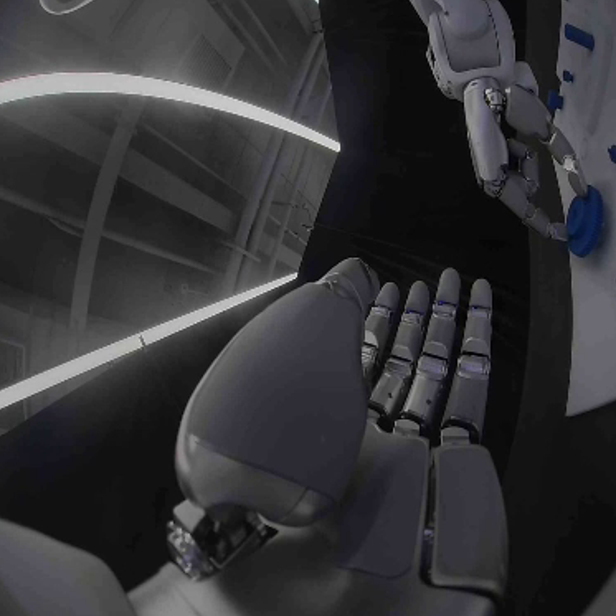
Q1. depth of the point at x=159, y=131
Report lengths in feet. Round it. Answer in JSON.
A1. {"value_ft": 5}

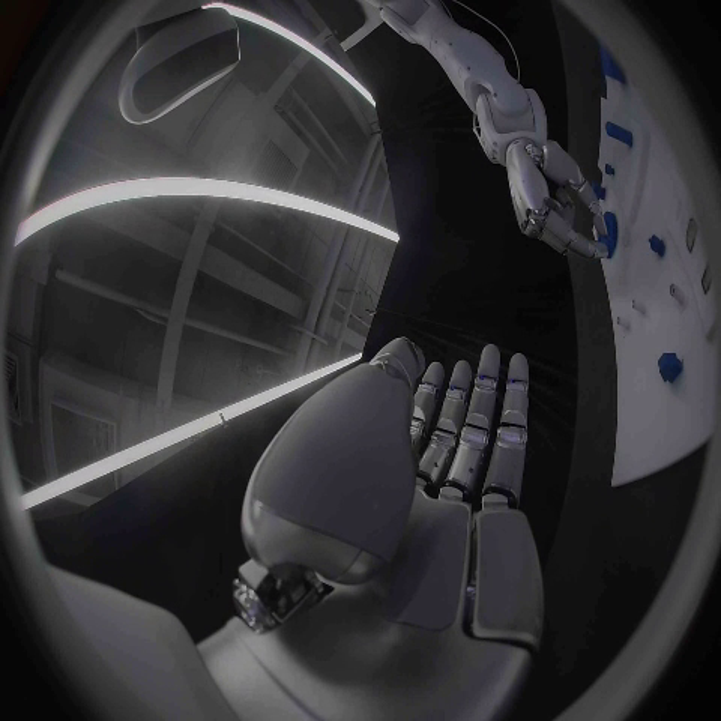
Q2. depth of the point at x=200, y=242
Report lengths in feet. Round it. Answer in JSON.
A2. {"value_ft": 5}

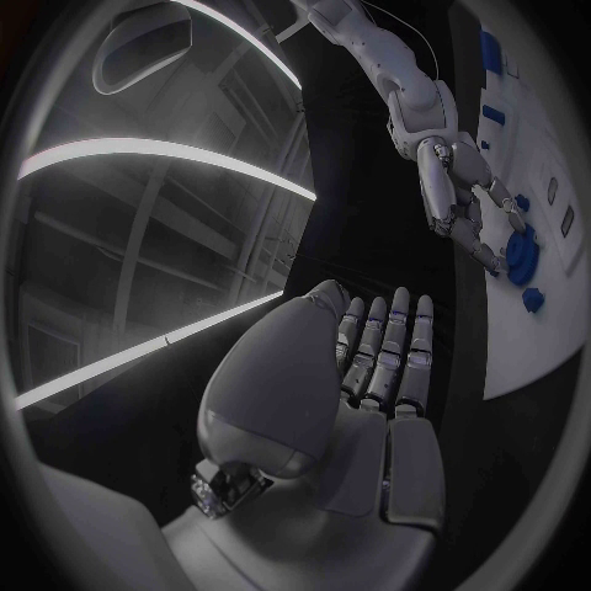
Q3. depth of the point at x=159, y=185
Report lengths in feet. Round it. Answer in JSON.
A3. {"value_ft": 4}

